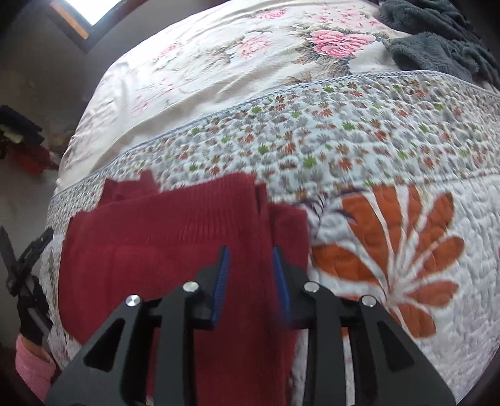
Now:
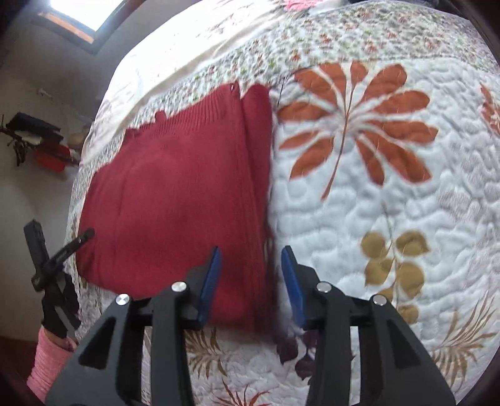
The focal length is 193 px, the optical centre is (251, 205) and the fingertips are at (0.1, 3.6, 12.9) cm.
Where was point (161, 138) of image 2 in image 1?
[152, 222]
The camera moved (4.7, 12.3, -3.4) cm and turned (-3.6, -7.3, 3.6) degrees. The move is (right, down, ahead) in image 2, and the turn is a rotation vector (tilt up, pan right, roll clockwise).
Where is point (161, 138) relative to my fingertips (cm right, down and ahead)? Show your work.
Match in image 1: (152, 222)
Lens distortion: too large to triangulate
Estimated depth ≈ 28.3 cm
Right of the camera ≈ -15.1 cm
Down from the camera ≈ -11.3 cm
From the fingertips = (right, down, depth) - fingertips = (-15.1, -11.3, 28.3) - (0.1, 3.6, 12.9) = (-15.2, -14.9, 15.4) cm
Between the fingers? no
